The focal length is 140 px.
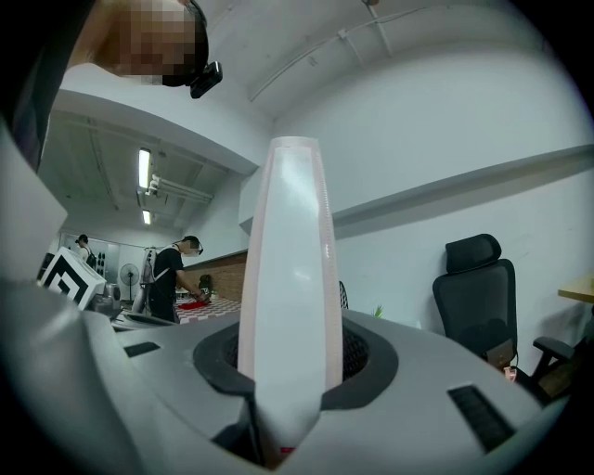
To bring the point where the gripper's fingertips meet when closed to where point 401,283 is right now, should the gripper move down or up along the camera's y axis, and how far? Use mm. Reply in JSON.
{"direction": "down", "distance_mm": 240}

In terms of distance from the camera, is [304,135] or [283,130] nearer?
[304,135]

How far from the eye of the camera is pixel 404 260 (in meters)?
0.723

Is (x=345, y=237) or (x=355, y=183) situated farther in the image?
(x=345, y=237)

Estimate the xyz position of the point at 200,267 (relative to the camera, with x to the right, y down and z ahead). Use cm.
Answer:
(-236.3, 79.9, 300.7)

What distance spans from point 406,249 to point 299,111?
1806 mm

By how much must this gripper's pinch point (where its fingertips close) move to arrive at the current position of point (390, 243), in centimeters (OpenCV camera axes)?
(59.8, -0.1, 68.5)

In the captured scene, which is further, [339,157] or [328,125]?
[328,125]

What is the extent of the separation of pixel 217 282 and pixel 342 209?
244.4cm

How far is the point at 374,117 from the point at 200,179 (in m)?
3.310

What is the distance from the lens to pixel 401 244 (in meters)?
0.748

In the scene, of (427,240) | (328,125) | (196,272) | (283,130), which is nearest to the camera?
(427,240)

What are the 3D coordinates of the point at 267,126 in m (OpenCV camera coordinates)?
(-0.381, -1.420, 1.538)

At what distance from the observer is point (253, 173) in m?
1.330

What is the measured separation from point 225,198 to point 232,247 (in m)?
1.028

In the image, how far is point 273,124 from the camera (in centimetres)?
163.9

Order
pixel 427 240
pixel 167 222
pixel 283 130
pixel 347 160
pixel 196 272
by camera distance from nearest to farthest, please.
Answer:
pixel 427 240 < pixel 347 160 < pixel 283 130 < pixel 196 272 < pixel 167 222

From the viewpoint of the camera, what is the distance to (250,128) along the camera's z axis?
1298 millimetres

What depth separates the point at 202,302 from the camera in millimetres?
1430

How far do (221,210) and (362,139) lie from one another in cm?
235.7

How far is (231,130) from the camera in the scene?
1.101m

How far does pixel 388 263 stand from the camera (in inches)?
30.66

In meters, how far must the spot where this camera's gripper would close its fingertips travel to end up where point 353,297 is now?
0.944

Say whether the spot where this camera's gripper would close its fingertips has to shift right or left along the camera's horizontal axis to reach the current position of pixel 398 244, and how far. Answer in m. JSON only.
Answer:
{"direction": "right", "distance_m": 0.639}

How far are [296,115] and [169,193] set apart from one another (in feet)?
9.997

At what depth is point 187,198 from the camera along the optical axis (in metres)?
2.689

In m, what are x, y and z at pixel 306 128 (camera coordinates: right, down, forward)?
(0.099, -1.085, 1.216)
